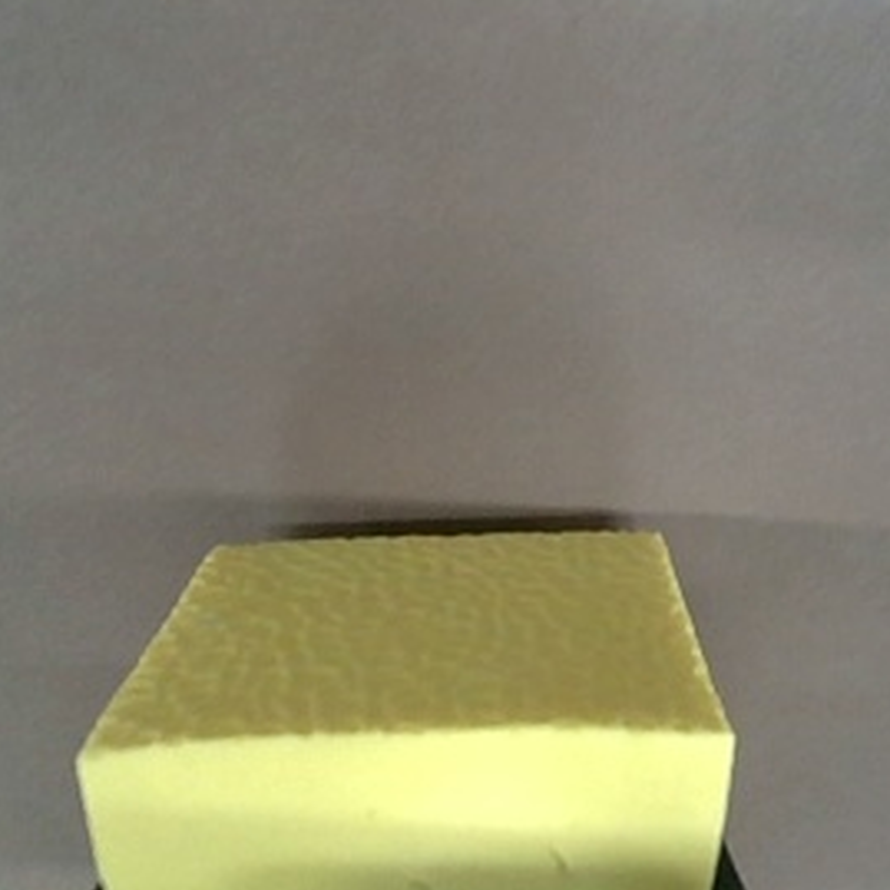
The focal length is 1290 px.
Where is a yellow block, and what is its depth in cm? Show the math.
Position in the image: (411, 779)
Opposite edges: (94, 845), (719, 845)
Size in the image = 719 - 94 = 625 px
Physical size ≈ 5.8 cm
Depth = focal length * physical size / size in the image = 1290 * 5.8 / 625 = 12.0 cm
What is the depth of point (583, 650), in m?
0.135
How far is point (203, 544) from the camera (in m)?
0.183
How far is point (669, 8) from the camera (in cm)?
15.9
